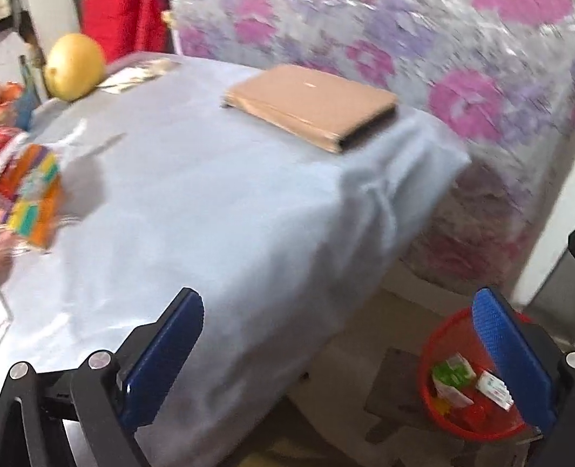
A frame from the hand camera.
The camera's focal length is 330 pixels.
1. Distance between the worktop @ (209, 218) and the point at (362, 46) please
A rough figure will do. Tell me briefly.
From the worktop @ (209, 218) to the point at (362, 46) it is 36 cm.
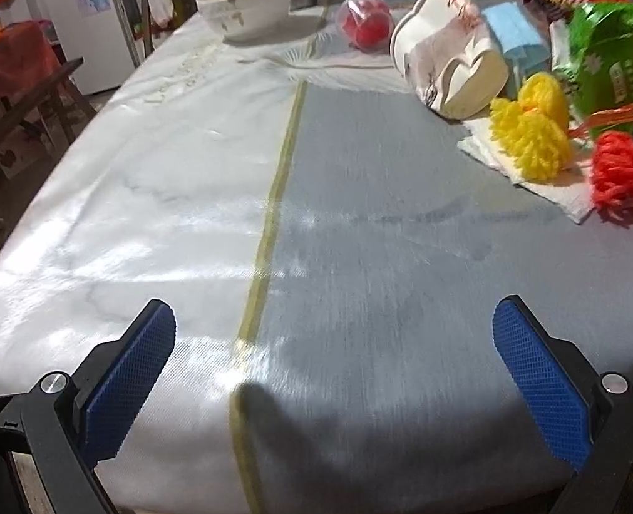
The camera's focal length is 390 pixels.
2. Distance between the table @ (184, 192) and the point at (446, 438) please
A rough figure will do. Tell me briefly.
From the table @ (184, 192) to the point at (446, 438) it is 19 cm.
